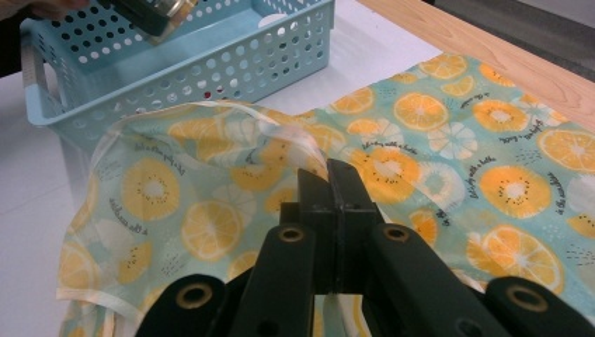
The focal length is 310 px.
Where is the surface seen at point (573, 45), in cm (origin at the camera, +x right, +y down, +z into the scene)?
(116.6, -51.6, 128.1)

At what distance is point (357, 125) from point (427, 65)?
4.52 inches

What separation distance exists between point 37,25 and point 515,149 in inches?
20.01

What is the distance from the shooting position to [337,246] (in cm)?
8.4

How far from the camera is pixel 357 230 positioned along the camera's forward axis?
0.08 metres

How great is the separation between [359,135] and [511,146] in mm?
128

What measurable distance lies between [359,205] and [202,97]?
253mm

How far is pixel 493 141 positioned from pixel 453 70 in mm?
98

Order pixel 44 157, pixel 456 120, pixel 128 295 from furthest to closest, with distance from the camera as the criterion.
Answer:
pixel 44 157 > pixel 456 120 > pixel 128 295

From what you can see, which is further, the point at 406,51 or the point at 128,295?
the point at 406,51

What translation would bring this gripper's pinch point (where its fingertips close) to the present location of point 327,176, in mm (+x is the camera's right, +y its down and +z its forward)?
(3, -3, 1)

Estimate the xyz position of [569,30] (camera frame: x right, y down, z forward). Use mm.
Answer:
(1146, -580, 1279)

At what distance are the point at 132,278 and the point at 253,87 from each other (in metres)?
0.21

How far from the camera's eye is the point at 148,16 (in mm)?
258

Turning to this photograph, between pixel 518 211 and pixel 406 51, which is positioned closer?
pixel 518 211

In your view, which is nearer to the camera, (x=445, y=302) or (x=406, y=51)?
(x=445, y=302)

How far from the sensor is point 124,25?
15.52 inches

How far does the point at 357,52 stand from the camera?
37.4 centimetres

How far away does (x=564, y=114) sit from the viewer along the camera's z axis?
1.003ft

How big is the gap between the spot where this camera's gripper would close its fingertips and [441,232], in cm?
15.7

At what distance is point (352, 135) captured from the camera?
289 millimetres

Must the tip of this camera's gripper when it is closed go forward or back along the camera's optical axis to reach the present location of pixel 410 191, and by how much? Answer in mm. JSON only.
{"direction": "forward", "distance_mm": 136}

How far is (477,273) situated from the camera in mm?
208

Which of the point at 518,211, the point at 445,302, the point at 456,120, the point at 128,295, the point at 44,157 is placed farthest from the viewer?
the point at 44,157

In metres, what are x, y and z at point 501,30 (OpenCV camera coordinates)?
(0.960, -0.645, 1.418)

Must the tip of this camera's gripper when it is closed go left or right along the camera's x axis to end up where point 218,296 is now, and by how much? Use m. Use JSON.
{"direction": "left", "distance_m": 0.024}

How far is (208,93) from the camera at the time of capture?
0.973 ft
